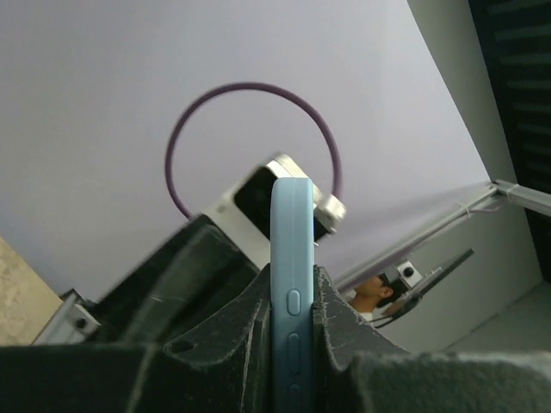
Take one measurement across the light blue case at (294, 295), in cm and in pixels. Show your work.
Actual span ≈ 1.1 cm
Edges: (271, 295), (313, 295)
Apparent span = 313 - 271 = 42 px
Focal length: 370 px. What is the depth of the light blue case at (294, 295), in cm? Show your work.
Distance = focal length * actual span / apparent span = 370 * 1.1 / 42 = 9.7 cm
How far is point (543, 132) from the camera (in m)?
2.390
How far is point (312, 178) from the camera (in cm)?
79.4
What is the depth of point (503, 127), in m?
2.575
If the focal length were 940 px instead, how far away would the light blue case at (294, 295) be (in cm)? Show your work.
Distance = focal length * actual span / apparent span = 940 * 1.1 / 42 = 24.6 cm
